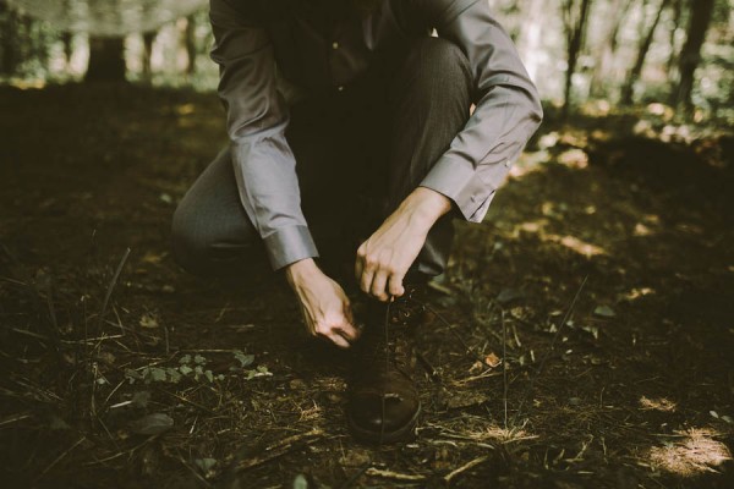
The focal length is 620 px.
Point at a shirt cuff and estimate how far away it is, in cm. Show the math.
Pixel: (460, 187)
Endpoints: (433, 165), (487, 208)
Span in pixels = √((487 − 433)² + (208 − 165)²) = 69 px
Real span ≈ 11.3 cm
Depth = focal length × real span ÷ span in pixels = 620 × 11.3 ÷ 69 = 101.5 cm
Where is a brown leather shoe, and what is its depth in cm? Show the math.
Pixel: (385, 374)
Endpoints: (377, 443), (409, 290)
Span in pixels = √((409 − 377)² + (443 − 290)²) = 156 px
Real span ≈ 25.8 cm
Depth = focal length × real span ÷ span in pixels = 620 × 25.8 ÷ 156 = 102.5 cm
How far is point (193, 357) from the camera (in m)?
1.16
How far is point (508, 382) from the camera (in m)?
1.13
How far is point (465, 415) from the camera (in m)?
1.05
